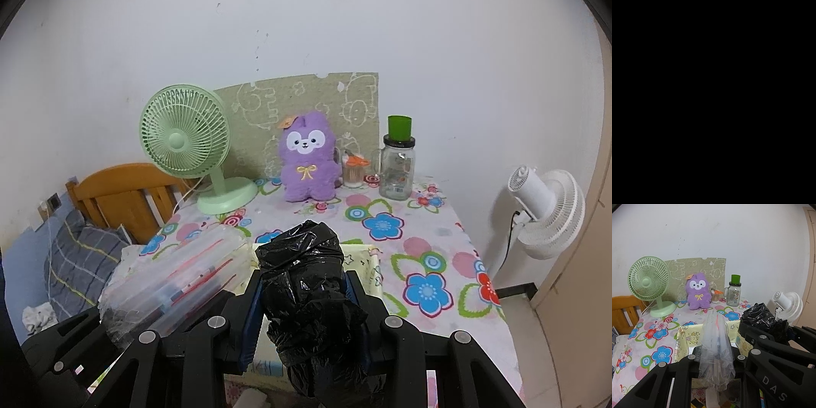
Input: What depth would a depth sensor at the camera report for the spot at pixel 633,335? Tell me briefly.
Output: Estimated at 322 mm.
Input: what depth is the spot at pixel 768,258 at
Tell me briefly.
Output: Approximately 611 mm.
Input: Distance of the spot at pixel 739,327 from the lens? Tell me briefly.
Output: 122 mm.
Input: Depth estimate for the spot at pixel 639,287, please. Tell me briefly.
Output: Roughly 330 mm from the viewpoint.
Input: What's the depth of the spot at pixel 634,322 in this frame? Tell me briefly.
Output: It's 589 mm away.
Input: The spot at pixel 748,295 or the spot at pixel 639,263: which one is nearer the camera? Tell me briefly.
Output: The nearer one is the spot at pixel 639,263.
